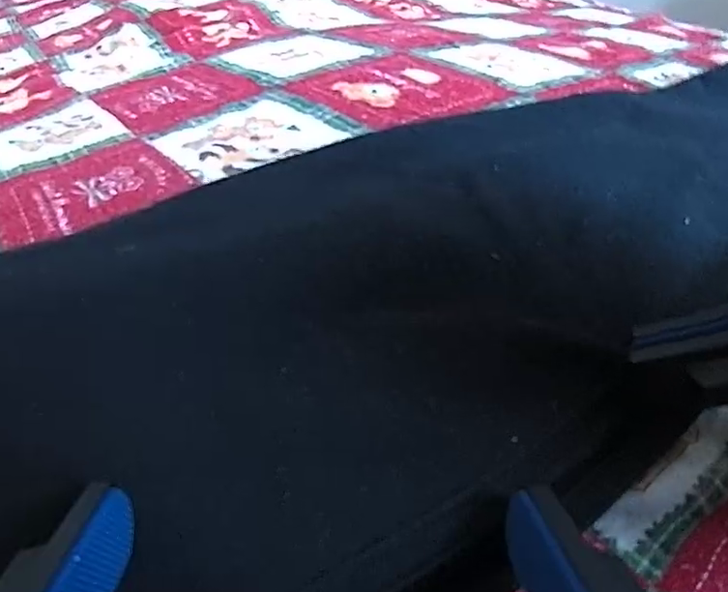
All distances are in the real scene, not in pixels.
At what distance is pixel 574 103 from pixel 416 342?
176 mm

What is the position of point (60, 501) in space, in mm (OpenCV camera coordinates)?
(-59, 39, 99)

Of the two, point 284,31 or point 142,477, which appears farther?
point 284,31

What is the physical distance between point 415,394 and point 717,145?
21.5 centimetres

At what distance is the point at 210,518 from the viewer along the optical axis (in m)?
0.10

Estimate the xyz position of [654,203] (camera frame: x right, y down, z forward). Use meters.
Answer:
(0.109, -0.036, 0.202)

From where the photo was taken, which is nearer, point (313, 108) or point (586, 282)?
point (586, 282)

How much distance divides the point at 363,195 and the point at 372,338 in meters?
0.05

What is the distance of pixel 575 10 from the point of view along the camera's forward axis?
1.897 ft

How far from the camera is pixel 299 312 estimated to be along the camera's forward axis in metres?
0.14

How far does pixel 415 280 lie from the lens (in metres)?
0.16

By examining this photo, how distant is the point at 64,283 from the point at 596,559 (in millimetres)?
132

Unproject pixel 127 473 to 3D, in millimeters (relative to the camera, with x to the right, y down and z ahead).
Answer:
(-46, 35, 106)

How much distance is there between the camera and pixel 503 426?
0.13 metres

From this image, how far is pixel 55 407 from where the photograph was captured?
0.11 metres

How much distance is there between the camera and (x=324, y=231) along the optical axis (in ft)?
0.52

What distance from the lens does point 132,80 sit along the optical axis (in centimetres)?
34.6

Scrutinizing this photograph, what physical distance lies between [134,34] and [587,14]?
447 millimetres

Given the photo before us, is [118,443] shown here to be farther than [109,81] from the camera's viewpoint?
No

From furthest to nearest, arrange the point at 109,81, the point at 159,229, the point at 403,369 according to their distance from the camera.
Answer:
the point at 109,81
the point at 159,229
the point at 403,369

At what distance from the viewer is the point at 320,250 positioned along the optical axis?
155 mm

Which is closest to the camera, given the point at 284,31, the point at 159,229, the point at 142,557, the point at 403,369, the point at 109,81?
the point at 142,557

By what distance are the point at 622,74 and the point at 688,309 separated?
0.24 m
